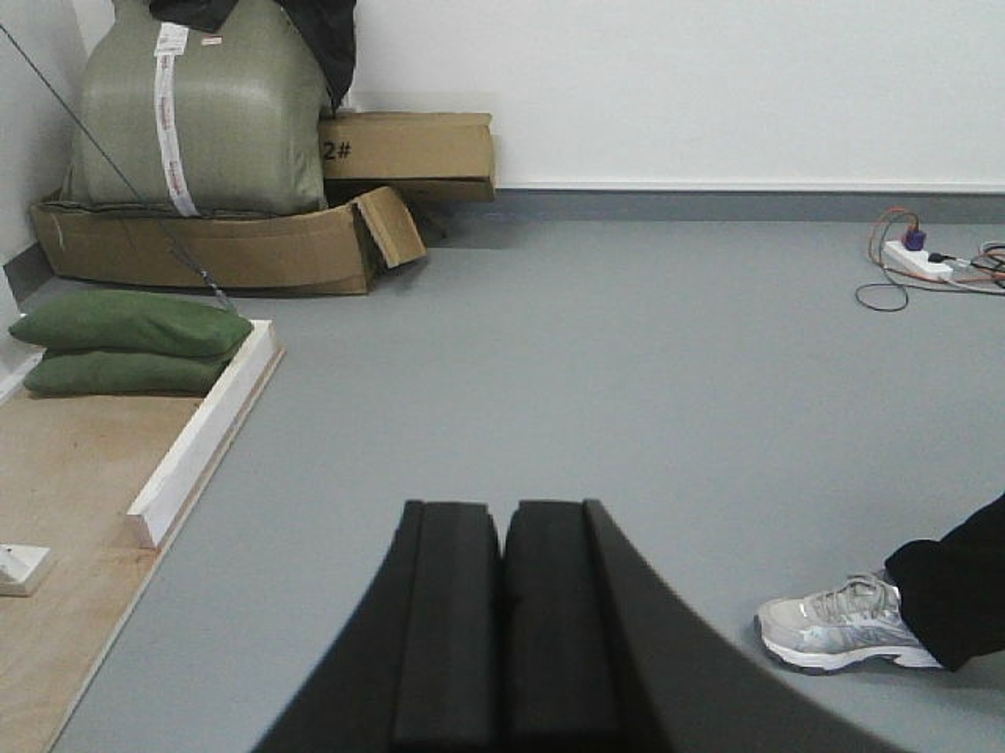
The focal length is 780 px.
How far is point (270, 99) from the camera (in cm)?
194.7
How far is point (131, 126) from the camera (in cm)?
191.8
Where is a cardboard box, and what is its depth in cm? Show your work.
Location: (434, 156)
Edges: (406, 113), (406, 196)
Size in pixels = 196 - 113 = 83 px
True size ≈ 25.5 cm
Distance = focal length × true size / size in pixels = 780 × 25.5 / 83 = 239.6 cm
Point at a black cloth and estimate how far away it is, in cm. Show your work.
Location: (950, 579)
Edges: (945, 536), (995, 652)
Size in pixels = √((995 - 945)² + (652 - 536)²) = 126 px
True size ≈ 17.0 cm
Distance = focal length × true size / size in pixels = 780 × 17.0 / 126 = 105.2 cm
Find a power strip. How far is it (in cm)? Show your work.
Location: (905, 259)
Edges: (884, 249), (950, 273)
Size in pixels = √((950 - 884)² + (273 - 249)²) = 70 px
True size ≈ 18.8 cm
Distance = focal length × true size / size in pixels = 780 × 18.8 / 70 = 209.5 cm
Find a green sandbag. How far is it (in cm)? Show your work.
Location: (123, 320)
Edges: (129, 348), (133, 290)
Size in pixels = √((133 - 129)² + (348 - 290)²) = 58 px
True size ≈ 13.1 cm
Distance = focal length × true size / size in pixels = 780 × 13.1 / 58 = 176.2 cm
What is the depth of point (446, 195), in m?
2.283
